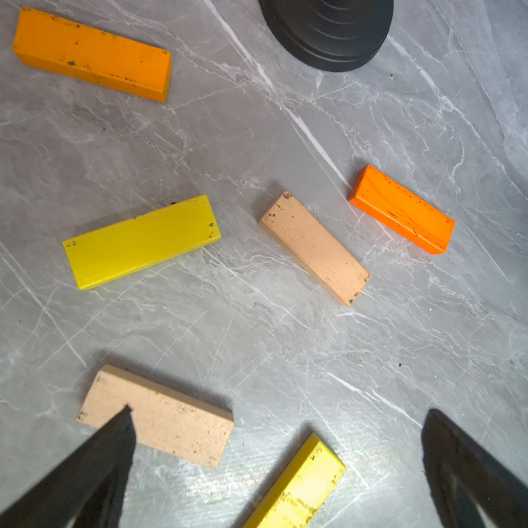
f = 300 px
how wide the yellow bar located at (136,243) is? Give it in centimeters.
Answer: 3.0 centimeters.
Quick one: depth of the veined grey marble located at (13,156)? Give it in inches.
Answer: 7.3 inches.
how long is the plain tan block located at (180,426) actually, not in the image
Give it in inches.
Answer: 3.5 inches.
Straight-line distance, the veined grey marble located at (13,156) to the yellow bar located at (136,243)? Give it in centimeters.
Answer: 9.2 centimeters.
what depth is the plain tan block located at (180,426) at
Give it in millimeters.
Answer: 183 millimeters.
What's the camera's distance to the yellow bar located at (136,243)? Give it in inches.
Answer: 7.3 inches.
